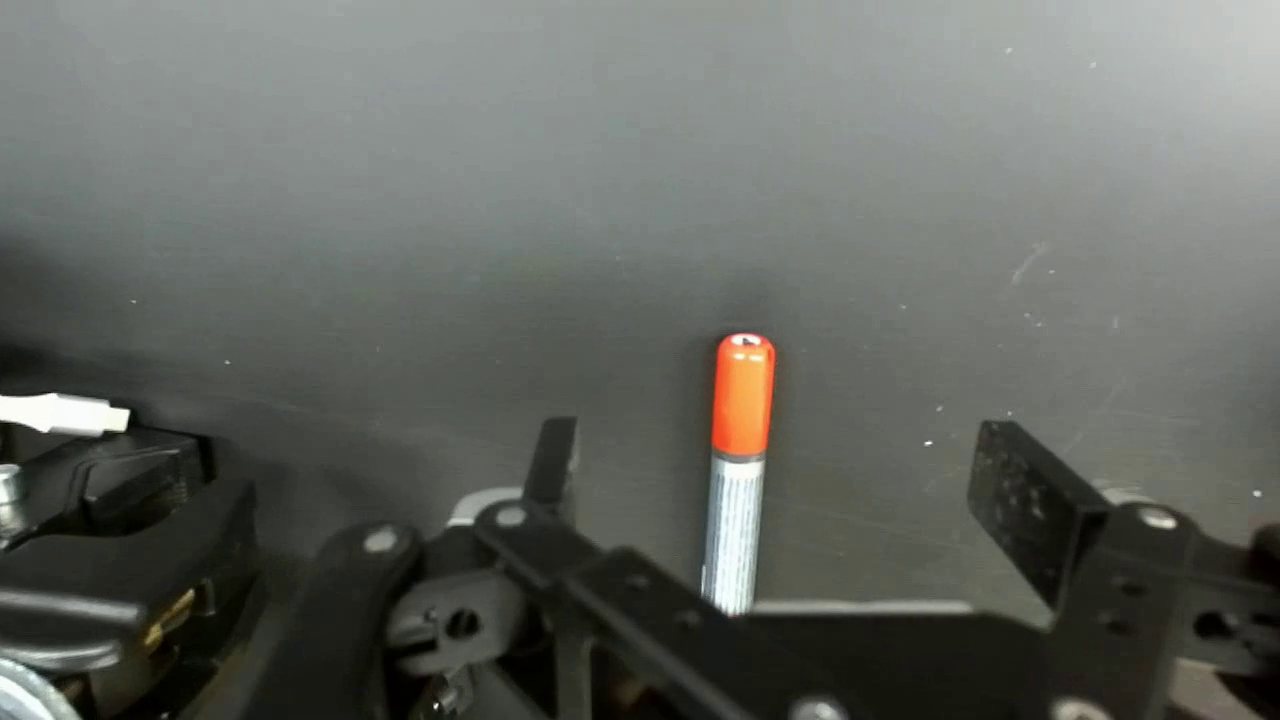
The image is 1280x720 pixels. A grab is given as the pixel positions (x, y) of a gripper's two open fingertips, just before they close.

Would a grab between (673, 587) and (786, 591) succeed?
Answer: No

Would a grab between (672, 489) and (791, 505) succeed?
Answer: Yes

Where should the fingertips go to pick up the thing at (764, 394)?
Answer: [[677, 467], [792, 469]]

